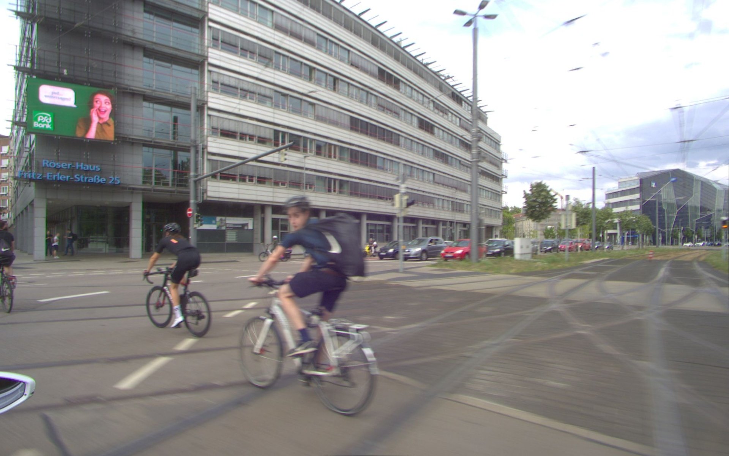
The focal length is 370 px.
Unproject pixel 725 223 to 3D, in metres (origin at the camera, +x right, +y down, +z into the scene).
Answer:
(23.44, -0.71, 24.28)

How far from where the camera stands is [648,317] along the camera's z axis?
7.65m

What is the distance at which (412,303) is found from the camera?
30.3ft

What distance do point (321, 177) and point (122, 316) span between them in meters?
29.6

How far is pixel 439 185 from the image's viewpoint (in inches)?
2111

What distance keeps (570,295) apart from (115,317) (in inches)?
447

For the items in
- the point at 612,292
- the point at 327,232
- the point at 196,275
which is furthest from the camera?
the point at 612,292

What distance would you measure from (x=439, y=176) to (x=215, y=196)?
3389 cm

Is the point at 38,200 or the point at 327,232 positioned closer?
the point at 327,232

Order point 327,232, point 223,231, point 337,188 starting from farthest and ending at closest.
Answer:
point 337,188
point 223,231
point 327,232

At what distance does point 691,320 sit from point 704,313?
1.12 metres

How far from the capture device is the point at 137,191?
2660 centimetres

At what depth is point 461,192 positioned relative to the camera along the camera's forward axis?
59.5m

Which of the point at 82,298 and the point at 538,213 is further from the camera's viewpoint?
the point at 538,213

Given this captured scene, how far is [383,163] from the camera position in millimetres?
43037

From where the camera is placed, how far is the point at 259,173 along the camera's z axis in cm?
3098

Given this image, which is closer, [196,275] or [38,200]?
[196,275]

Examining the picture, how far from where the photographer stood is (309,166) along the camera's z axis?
34530 millimetres

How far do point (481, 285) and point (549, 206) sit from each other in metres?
19.3

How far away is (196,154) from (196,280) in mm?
22510

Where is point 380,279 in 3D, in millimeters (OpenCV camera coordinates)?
(130, 365, 3160)

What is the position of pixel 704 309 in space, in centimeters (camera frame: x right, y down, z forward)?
(781, 165, 857)

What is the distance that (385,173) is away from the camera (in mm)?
42986
